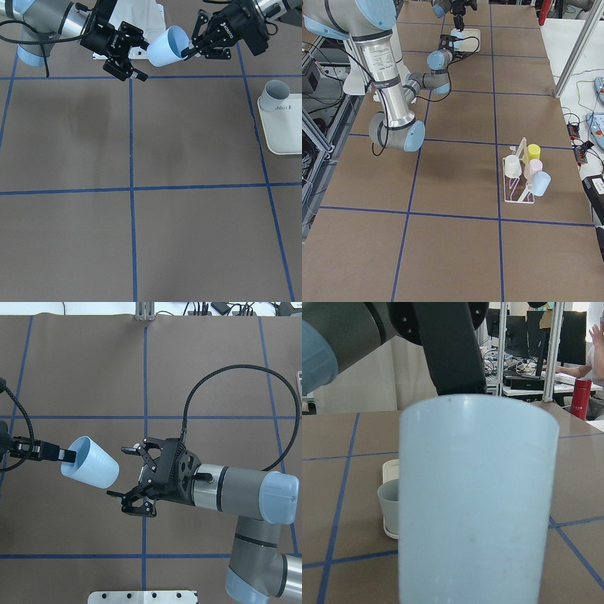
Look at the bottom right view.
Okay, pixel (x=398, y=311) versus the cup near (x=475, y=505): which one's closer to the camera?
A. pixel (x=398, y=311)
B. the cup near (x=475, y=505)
B. the cup near (x=475, y=505)
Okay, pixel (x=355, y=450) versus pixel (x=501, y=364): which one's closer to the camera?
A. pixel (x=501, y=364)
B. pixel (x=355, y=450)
B. pixel (x=355, y=450)
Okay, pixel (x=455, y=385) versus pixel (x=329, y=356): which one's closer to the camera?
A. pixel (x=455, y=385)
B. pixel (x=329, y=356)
A. pixel (x=455, y=385)
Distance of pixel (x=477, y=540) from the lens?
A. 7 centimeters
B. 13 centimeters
B. 13 centimeters
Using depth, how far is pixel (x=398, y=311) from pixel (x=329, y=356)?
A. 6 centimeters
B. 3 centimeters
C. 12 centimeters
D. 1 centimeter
C. 12 centimeters
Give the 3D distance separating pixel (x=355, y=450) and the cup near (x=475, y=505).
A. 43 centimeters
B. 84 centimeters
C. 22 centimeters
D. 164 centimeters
B. 84 centimeters
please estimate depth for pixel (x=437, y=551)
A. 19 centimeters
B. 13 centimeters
B. 13 centimeters
